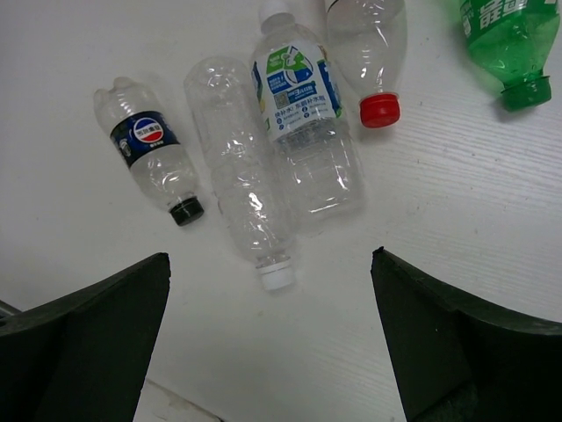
how wide would u say the dark-label bottle at (150, 157) is

0.054 m.

If you measured the dark-label bottle at (150, 157) with a tape, what would you get along its longest side?

0.153 m.

In three-dimensional space, how far apart are the blue-white-label bottle at (303, 123) and the green bottle at (508, 40)?

0.162 m.

How far from the dark-label bottle at (150, 157) is the red-capped bottle at (369, 53)?

0.212 m.

what depth is the green bottle at (508, 40) at

0.252 m.

